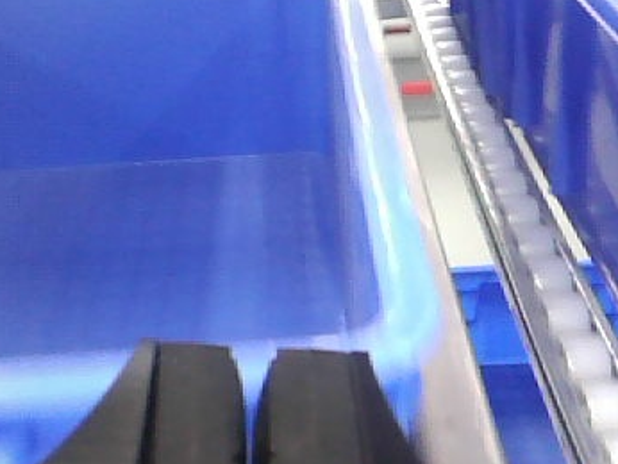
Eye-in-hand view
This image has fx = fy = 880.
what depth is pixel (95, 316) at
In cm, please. 49.1
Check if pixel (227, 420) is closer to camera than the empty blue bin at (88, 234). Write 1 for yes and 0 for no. 1
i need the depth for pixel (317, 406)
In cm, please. 10.6
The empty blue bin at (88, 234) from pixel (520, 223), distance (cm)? 27.7
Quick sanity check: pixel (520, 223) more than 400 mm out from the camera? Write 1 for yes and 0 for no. 1
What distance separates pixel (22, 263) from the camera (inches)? 21.2
